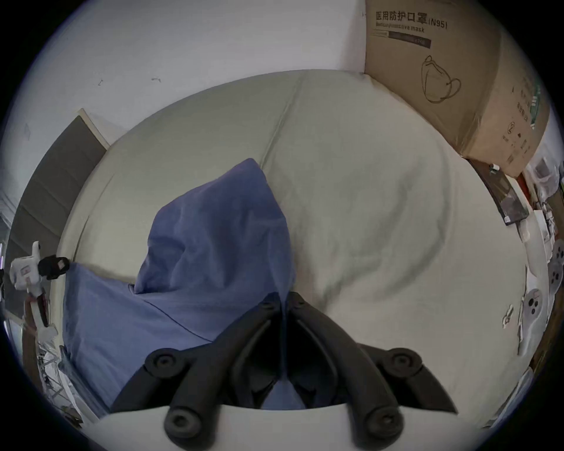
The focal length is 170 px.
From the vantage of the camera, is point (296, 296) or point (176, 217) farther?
point (176, 217)

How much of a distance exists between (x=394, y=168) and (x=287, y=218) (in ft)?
0.517

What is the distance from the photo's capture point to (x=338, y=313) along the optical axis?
115 millimetres

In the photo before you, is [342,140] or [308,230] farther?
[342,140]

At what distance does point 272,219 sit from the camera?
15.4 centimetres

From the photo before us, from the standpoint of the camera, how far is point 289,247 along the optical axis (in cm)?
14.5

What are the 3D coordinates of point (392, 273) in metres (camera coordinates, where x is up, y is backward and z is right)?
(-0.042, -0.122, 0.097)

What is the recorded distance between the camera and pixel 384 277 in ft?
0.400

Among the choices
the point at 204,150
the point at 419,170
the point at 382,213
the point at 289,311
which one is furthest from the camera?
the point at 204,150

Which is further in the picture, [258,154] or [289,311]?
[258,154]

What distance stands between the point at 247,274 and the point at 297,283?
4.3cm

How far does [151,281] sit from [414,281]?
26.8cm

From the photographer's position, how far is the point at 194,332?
117 mm

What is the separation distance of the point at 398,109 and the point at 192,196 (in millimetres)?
455

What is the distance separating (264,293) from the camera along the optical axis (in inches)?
5.07

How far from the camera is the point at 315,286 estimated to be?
128mm

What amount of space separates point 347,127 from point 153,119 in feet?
2.535

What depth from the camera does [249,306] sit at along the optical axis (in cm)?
12.4

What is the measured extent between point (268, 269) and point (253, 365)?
8.6 cm

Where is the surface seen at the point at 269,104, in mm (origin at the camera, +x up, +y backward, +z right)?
(260, -298, -27)

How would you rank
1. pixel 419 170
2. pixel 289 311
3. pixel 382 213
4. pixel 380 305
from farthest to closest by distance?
pixel 419 170, pixel 382 213, pixel 380 305, pixel 289 311

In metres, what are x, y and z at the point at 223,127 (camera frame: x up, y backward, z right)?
(0.188, -0.272, -0.111)

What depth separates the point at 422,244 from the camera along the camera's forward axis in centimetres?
12.8
